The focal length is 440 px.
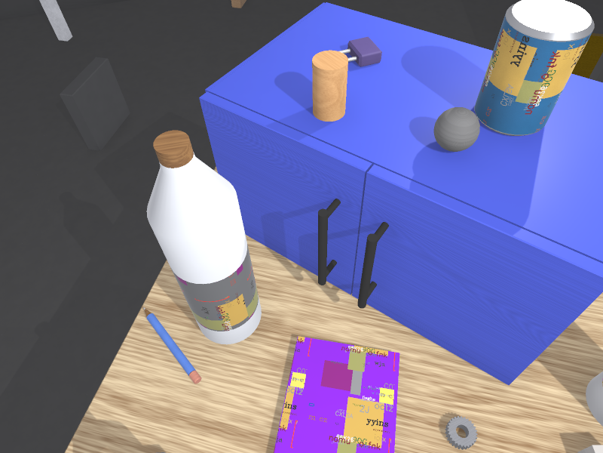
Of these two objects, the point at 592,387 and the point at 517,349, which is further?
the point at 592,387

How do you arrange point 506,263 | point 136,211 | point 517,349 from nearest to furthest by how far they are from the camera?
point 506,263, point 517,349, point 136,211

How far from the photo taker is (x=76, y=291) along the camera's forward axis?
174.2 cm

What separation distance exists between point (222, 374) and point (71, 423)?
1.178 meters

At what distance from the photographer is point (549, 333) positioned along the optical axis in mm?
431

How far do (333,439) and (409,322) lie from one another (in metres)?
0.176

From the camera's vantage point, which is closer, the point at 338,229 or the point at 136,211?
the point at 338,229

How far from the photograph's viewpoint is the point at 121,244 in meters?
1.876

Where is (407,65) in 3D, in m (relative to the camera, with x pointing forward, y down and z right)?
(0.542, -0.198, 0.131)

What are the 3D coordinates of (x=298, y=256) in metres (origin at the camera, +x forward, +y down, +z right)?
(0.638, 0.043, -0.005)

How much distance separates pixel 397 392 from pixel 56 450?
133.3 centimetres

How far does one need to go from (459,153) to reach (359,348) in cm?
27.0

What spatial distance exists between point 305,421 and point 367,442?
7.2 centimetres

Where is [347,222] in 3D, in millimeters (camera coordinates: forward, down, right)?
(507, -5, 53)

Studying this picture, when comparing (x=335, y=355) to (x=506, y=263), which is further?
(x=335, y=355)

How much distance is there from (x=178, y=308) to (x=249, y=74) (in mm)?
331

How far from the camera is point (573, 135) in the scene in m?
0.454

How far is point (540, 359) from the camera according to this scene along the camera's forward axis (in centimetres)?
56.0

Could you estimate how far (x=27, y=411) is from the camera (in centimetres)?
145.9

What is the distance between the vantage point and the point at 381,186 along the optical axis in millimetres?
432

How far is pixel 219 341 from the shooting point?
579 millimetres

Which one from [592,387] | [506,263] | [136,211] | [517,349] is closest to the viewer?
[506,263]

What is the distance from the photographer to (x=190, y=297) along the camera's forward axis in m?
0.498
